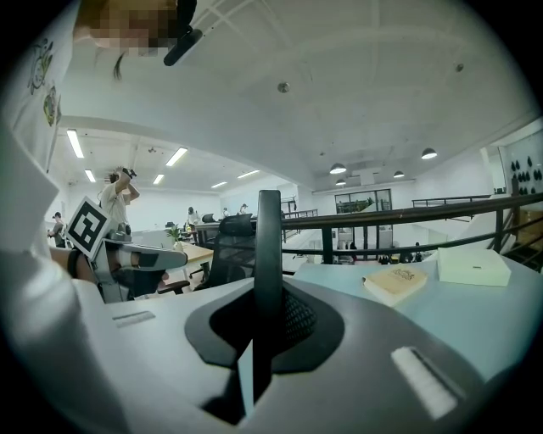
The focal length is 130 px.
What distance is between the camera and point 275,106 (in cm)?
244.5

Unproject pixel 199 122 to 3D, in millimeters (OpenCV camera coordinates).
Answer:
(-1045, -1368, 1514)

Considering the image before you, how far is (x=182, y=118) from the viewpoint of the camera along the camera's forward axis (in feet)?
4.198

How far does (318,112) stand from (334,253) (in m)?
3.399

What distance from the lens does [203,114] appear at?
1.524 metres

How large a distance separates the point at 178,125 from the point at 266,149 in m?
2.001

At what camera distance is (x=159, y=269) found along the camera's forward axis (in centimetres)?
14.6

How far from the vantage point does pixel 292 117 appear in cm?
276.9

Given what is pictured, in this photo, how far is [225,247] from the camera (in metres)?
0.976

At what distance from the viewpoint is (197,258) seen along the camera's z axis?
0.990 meters

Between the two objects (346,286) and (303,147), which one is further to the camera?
(303,147)

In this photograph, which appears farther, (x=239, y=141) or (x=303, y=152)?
(x=303, y=152)

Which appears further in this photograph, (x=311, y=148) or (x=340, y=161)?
(x=340, y=161)

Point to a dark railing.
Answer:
(408,212)

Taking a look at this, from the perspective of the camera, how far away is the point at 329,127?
2998mm

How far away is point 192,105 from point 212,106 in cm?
38.0

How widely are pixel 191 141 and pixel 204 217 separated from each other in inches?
55.32

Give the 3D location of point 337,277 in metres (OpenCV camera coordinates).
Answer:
(0.291, 0.275, 0.485)
